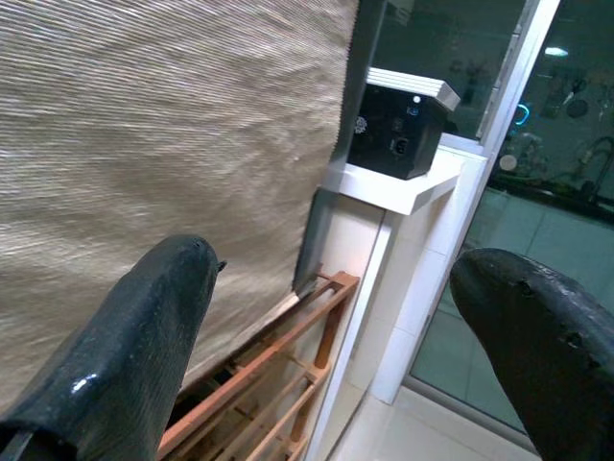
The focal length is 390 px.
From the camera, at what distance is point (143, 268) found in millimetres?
71

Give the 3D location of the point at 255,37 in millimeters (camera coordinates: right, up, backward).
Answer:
(-30, 113, -228)

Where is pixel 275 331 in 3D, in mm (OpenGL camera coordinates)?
(-36, -121, -444)

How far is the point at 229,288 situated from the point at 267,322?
0.10 m

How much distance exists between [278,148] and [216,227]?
0.08m

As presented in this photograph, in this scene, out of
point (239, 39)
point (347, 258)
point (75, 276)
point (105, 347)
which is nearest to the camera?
point (105, 347)

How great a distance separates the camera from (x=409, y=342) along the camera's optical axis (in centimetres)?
109.5

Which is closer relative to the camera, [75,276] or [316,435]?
[75,276]

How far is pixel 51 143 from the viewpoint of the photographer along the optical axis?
0.15m

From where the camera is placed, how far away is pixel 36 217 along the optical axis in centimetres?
15.6

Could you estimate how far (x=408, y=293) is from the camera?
3.493 feet

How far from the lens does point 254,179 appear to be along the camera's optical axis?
0.914ft

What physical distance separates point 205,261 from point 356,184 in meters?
0.51

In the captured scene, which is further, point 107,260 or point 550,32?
point 550,32

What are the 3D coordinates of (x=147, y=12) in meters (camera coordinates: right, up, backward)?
(-0.069, 0.093, -0.166)

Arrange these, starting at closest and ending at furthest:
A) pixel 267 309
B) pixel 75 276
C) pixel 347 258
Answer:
pixel 75 276 < pixel 267 309 < pixel 347 258

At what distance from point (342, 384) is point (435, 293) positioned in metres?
0.44

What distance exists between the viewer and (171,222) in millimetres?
221

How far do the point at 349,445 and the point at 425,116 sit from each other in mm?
853

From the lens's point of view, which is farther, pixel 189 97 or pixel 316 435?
pixel 316 435

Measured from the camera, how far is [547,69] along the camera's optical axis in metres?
0.97

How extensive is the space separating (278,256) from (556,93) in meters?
0.98

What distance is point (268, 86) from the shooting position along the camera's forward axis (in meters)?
0.25
